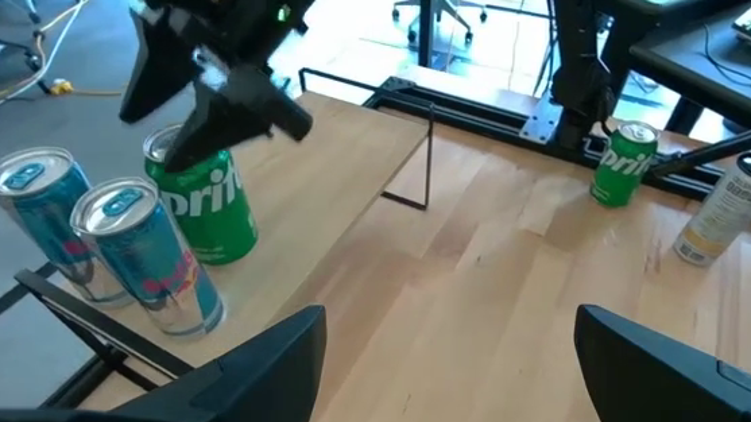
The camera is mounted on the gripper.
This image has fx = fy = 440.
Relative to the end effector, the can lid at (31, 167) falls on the left.
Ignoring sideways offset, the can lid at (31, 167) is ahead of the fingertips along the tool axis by 201 mm.
